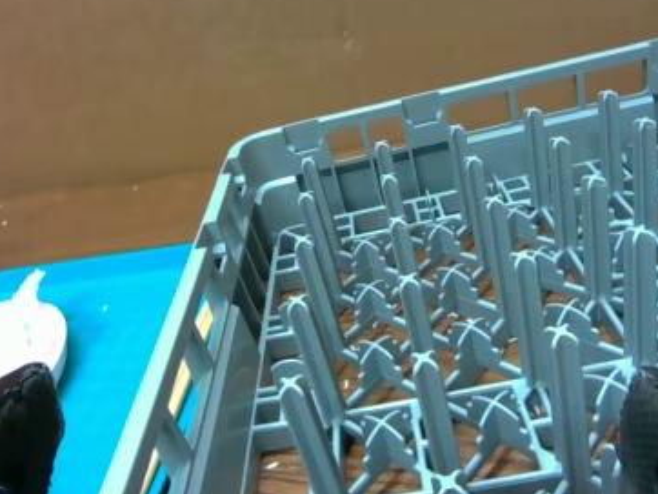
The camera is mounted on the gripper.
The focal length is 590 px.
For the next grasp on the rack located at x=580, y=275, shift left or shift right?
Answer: It's right for the rack located at x=580, y=275.
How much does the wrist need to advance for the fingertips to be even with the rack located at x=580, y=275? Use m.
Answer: Roughly 0.228 m ahead of the tips.
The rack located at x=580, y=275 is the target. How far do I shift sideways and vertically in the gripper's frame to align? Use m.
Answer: Move 0.144 m to the right and 0.128 m down.
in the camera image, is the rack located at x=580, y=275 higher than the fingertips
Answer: Yes.
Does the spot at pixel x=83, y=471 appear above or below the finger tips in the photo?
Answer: In the photo, the spot at pixel x=83, y=471 is below the finger tips.
